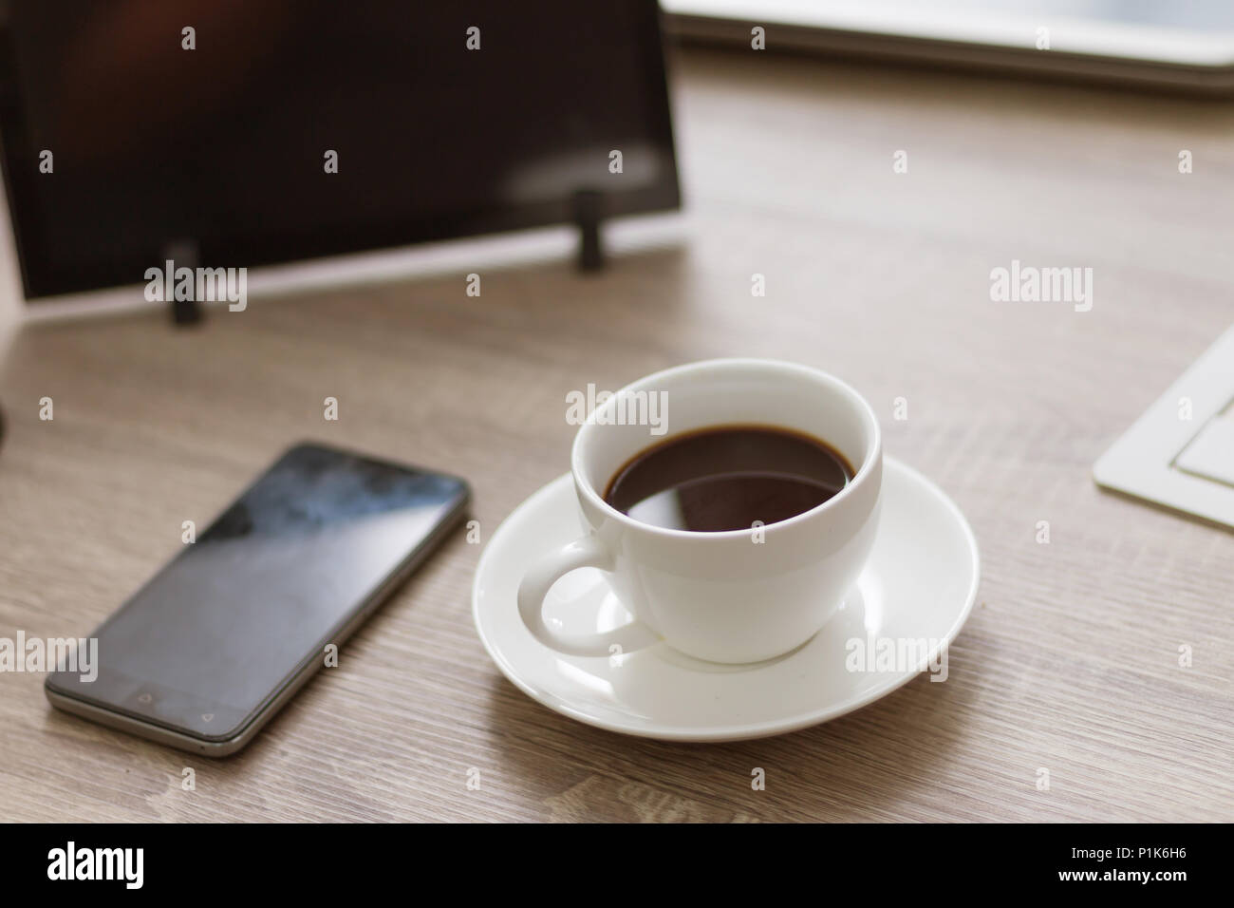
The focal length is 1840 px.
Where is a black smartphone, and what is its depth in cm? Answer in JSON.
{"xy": [259, 599], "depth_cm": 57.1}
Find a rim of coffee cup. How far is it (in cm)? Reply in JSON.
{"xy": [736, 362], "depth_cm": 54.7}
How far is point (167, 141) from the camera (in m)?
0.714
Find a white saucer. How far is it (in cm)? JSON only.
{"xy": [708, 690], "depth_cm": 51.5}
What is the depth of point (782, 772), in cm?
50.9
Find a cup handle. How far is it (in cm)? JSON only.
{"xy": [551, 576], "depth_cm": 50.1}
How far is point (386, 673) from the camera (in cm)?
55.7
